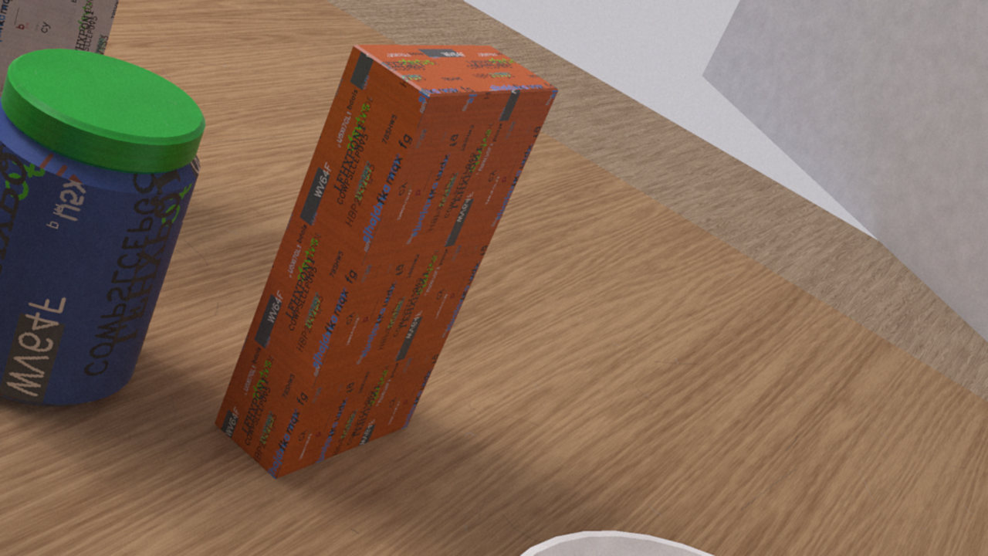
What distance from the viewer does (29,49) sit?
1.918ft

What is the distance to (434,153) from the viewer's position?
17.71 inches

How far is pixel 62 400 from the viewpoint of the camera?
476 mm

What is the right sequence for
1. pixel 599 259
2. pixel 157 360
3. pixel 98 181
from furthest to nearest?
pixel 599 259 → pixel 157 360 → pixel 98 181

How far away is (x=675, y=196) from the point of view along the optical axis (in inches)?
159.93

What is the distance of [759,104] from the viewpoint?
5309mm

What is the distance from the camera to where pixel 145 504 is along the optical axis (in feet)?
1.498

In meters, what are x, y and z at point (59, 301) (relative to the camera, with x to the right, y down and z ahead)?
(-0.157, 0.009, 0.453)

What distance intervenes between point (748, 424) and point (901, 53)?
4.239 meters

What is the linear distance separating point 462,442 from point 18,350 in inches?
8.01

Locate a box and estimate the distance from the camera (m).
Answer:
[380,248], 0.459 m

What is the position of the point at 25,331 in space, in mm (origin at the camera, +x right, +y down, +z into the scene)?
(-171, 20, 457)

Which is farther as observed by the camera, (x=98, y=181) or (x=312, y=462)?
(x=312, y=462)

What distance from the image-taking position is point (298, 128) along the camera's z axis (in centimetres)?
81.9

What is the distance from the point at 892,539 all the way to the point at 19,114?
18.80 inches

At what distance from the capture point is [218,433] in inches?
20.06

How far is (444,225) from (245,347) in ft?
0.305

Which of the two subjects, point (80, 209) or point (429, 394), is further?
point (429, 394)
